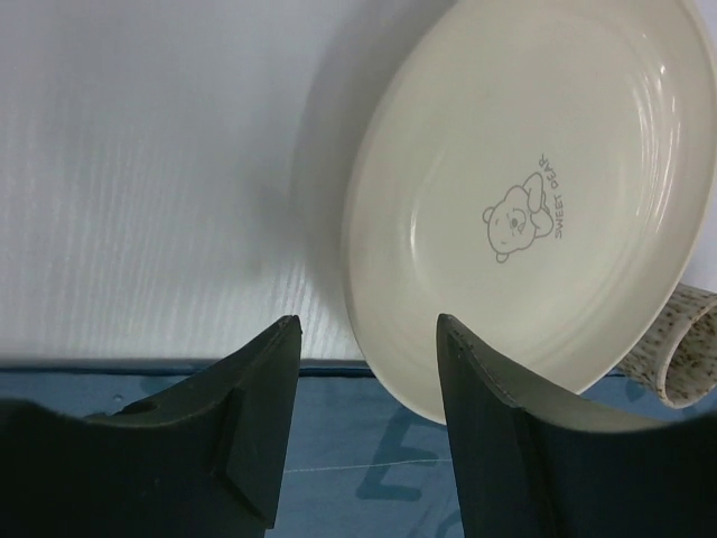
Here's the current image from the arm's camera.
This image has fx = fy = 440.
- What left-right shift would put the TCP in line with the speckled cup? (in centimeters)
- About 20.2 centimeters right.
- How far do I shift left or right to line up with the plate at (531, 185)? (in centimeters)
- Roughly 7.4 centimeters right.
- Determine the axial distance between the fingertips and the plate. (in centimeters)
- It's 7.6 centimeters.
